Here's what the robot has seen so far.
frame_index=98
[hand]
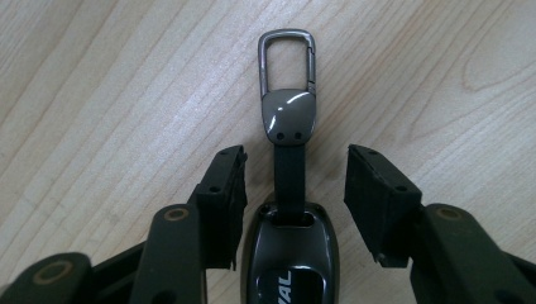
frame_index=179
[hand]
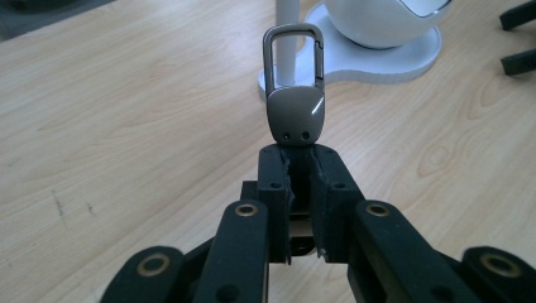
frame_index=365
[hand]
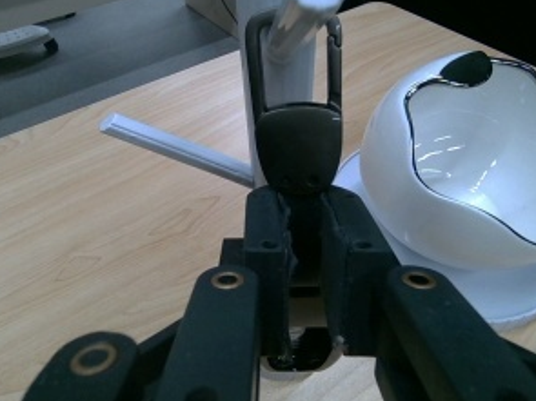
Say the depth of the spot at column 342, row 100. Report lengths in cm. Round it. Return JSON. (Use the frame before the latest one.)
{"value_cm": 30}
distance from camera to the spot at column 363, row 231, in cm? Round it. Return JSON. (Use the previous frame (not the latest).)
{"value_cm": 7}
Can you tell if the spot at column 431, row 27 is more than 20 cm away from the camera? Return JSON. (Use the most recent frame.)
{"value": true}
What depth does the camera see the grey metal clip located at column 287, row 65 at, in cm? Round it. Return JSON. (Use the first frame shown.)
{"value_cm": 11}
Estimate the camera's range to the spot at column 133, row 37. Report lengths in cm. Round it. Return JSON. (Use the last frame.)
{"value_cm": 166}
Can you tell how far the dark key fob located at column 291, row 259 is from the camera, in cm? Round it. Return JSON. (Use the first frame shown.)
{"value_cm": 9}
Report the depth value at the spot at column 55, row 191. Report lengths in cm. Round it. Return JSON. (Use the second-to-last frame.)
{"value_cm": 24}
